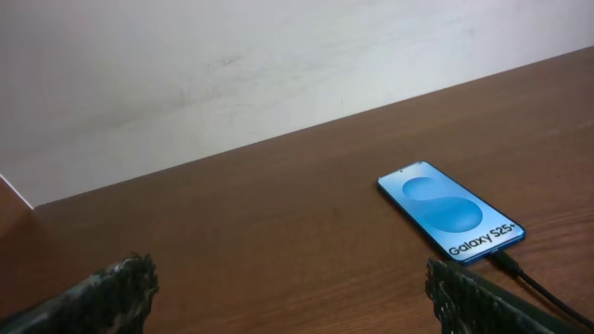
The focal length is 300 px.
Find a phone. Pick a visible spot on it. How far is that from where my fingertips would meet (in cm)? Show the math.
Where the fingertips would meet: at (294, 274), depth ~ 9.5 cm
Phone: at (469, 228), depth ~ 29.4 cm
Ahead = object depth - fingertip depth = 29.4 - 9.5 = 19.9 cm
Right of the fingertips ~ 17.0 cm
Down from the fingertips ~ 2.6 cm
Total distance = sqrt(ahead**2 + right**2 + down**2) = sqrt(19.9**2 + 17.0**2 + 2.6**2) = 26.3 cm
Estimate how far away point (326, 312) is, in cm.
26.9
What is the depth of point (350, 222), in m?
0.360
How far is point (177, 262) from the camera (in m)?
0.379
